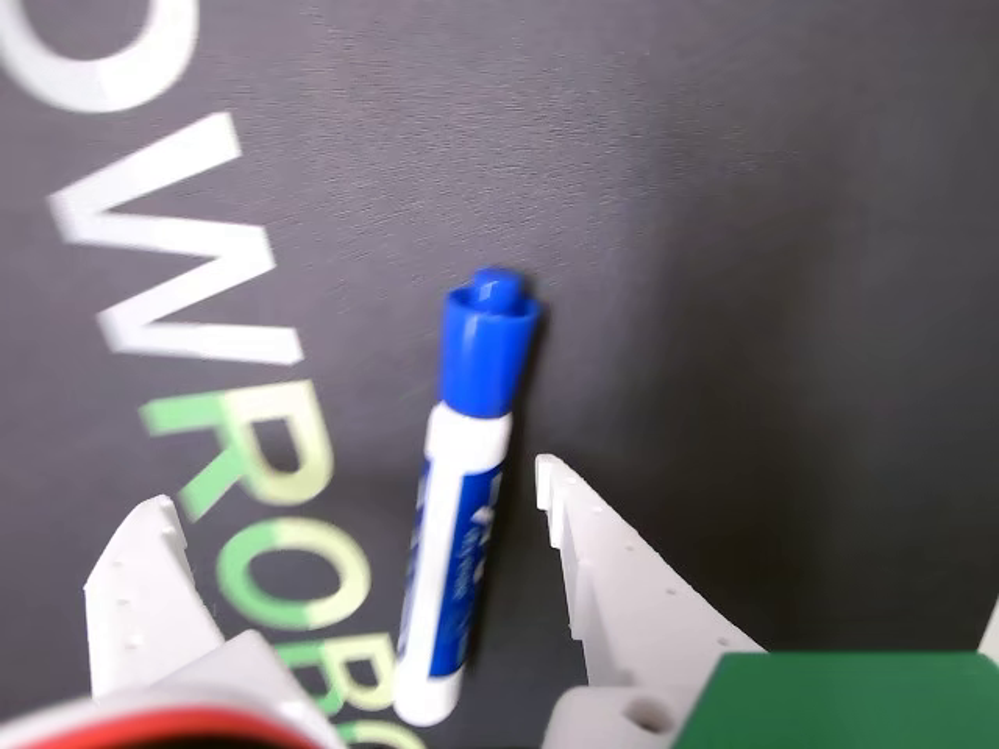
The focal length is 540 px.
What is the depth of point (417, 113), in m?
0.099
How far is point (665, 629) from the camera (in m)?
0.078
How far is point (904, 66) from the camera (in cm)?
9.4
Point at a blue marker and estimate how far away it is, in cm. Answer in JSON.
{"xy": [461, 532], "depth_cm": 11.8}
